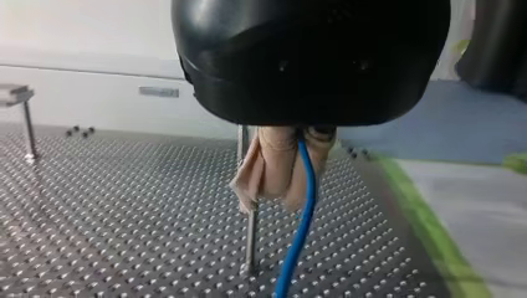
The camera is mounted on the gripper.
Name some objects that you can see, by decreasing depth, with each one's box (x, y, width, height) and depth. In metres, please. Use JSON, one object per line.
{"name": "metal rod", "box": [22, 102, 15, 59], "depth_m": 0.576}
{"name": "metal stand", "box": [0, 83, 39, 80], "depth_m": 0.500}
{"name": "metal stand", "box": [244, 204, 15, 72], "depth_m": 0.375}
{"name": "metal rod", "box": [237, 125, 22, 151], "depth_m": 0.330}

